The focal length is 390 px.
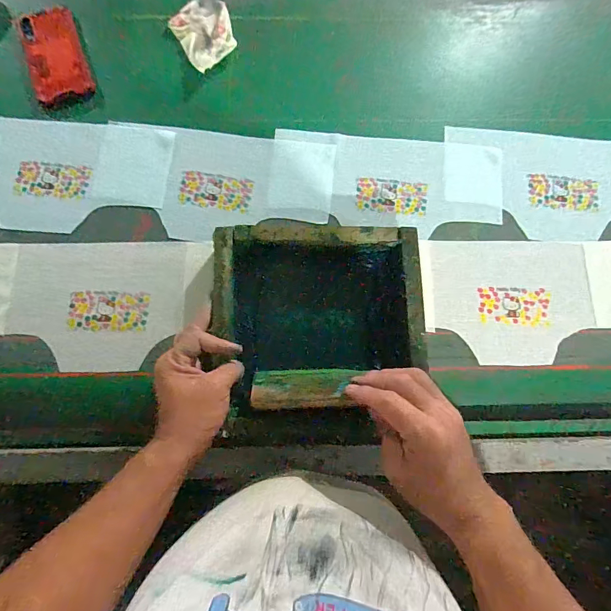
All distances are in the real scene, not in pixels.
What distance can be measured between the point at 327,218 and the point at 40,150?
1.366 feet

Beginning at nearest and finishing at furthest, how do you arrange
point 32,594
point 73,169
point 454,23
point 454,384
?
point 32,594
point 454,384
point 73,169
point 454,23

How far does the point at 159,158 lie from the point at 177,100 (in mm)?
130

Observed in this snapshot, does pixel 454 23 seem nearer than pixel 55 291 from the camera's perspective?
No

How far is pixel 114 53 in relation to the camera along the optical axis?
606 millimetres

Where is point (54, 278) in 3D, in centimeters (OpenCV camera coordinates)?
(-33.0, -3.6, 51.3)

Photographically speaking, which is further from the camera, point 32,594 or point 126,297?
point 126,297

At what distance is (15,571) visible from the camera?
1.078 ft

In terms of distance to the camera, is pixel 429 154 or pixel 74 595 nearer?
pixel 74 595

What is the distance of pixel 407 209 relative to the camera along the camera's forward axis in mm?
545

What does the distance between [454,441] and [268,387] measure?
181 millimetres

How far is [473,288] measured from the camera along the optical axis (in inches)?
20.53

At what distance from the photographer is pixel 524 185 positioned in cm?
56.0

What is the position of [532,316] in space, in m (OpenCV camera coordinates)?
(0.300, 0.015, 0.516)

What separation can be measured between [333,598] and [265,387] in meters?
0.187

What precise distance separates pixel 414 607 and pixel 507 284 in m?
0.401

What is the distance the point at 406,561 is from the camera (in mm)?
317

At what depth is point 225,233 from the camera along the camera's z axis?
0.480m

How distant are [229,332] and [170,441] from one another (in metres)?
0.135

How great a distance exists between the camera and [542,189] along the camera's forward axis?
55.8 centimetres

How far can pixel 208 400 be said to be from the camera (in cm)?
39.4

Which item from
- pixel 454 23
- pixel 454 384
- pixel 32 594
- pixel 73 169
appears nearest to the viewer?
pixel 32 594

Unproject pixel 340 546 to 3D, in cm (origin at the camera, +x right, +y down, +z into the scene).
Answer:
(2.7, 18.8, 30.4)
